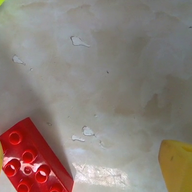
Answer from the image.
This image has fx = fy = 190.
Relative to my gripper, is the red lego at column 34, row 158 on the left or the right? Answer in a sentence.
In the photo, the red lego at column 34, row 158 is found to the left of the gripper.
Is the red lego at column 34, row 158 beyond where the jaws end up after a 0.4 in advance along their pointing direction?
yes
